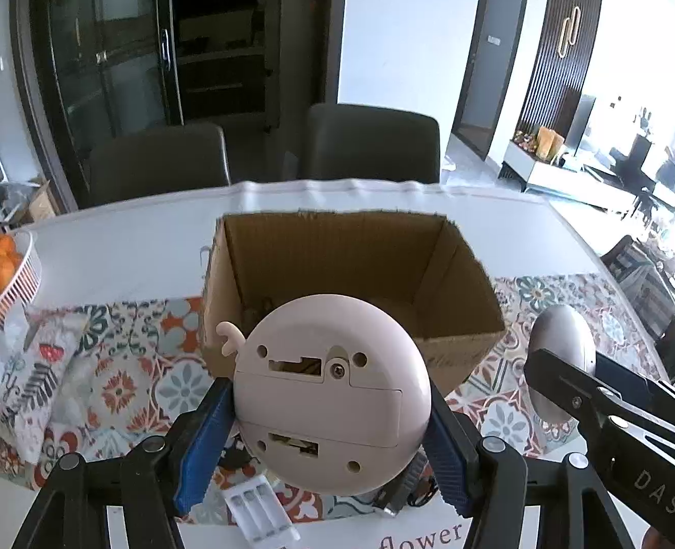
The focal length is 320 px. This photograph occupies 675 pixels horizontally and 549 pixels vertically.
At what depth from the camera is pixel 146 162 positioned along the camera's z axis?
1.918ft

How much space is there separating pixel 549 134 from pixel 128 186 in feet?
8.979

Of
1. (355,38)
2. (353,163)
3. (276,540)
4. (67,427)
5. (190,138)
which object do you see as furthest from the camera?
(355,38)

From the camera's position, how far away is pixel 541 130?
2005 millimetres

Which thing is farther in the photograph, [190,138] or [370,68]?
[370,68]

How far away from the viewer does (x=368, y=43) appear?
3.522ft

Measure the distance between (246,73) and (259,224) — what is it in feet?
10.401

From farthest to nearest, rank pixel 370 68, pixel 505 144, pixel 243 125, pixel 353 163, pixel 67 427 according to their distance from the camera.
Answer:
pixel 243 125 > pixel 505 144 > pixel 370 68 > pixel 353 163 > pixel 67 427

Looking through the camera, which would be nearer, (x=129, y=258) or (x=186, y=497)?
(x=186, y=497)

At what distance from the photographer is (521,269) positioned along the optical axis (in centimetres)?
51.4

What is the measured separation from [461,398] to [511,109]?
284.4 centimetres

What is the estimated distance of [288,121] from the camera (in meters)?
1.494

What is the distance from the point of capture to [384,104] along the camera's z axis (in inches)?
51.50

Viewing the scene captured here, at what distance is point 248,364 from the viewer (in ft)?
0.325

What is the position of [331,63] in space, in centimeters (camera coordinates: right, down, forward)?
(-1.6, -90.1, 112.7)

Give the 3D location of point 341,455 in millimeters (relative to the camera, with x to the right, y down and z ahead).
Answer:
(2, 56, 87)

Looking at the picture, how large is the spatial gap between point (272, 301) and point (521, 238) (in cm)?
52.6

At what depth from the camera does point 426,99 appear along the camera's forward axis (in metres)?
1.310

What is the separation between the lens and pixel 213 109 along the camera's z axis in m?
2.797

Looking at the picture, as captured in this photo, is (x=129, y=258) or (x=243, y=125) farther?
(x=243, y=125)

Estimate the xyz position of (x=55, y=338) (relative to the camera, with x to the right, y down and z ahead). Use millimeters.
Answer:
(-363, 72, 278)

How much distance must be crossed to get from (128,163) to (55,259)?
0.274 m
